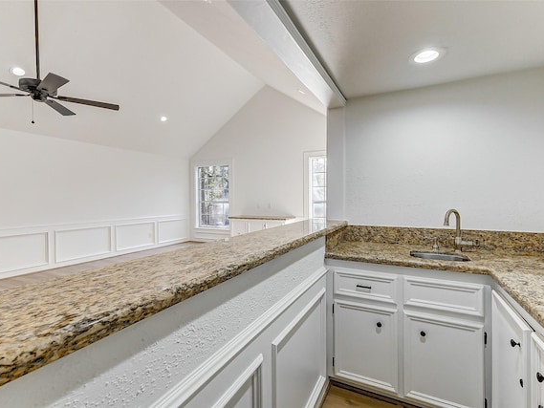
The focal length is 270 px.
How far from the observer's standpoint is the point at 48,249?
15.9 ft

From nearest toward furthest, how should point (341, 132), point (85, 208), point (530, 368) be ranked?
point (530, 368), point (341, 132), point (85, 208)

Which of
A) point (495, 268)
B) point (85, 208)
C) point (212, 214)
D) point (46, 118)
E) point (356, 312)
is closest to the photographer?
point (495, 268)

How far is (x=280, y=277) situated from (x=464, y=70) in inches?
76.6

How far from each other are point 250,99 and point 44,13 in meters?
4.00

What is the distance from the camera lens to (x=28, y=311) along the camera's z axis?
50cm

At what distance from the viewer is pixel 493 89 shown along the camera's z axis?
1.98m

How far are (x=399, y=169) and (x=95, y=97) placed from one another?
463 cm

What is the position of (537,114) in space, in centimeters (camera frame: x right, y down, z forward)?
(187, -63, 186)

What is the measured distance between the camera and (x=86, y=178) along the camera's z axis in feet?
17.7

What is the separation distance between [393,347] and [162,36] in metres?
4.70

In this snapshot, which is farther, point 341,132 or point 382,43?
point 341,132

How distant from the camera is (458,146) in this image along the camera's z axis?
209 cm

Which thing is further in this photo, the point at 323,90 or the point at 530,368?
the point at 323,90

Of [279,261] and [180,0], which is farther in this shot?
[180,0]

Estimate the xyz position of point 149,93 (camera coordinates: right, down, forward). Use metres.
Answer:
(-2.17, -1.97, 4.85)

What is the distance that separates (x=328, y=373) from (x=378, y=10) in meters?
2.21

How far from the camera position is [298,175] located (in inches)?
234

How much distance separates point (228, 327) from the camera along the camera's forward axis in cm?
88

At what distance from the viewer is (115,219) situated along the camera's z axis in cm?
589

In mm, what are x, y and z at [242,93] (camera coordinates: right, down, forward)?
(-669, -2529, 6183)

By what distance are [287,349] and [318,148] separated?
4.93 m

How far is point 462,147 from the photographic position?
6.80 ft
